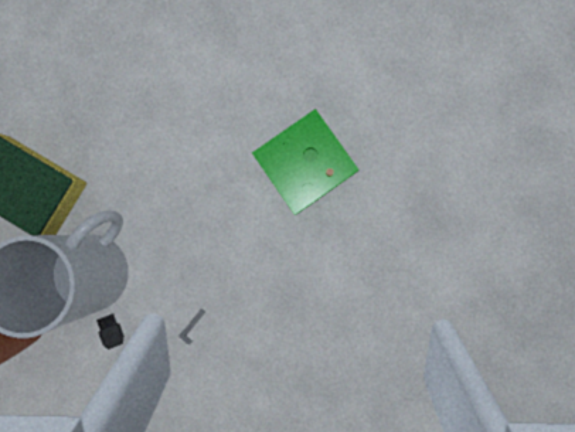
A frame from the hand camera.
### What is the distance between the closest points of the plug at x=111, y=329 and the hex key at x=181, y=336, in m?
0.05 meters.

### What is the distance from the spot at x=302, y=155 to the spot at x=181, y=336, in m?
0.21 meters.

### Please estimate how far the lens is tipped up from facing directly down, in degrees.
5 deg.

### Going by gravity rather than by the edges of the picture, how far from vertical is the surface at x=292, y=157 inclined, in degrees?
90 deg.

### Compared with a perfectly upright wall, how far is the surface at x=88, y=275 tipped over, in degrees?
0 deg.

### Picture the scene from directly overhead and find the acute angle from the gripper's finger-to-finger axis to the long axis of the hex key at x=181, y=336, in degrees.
52 deg.

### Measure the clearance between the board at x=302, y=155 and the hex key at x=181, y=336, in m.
0.13 meters.

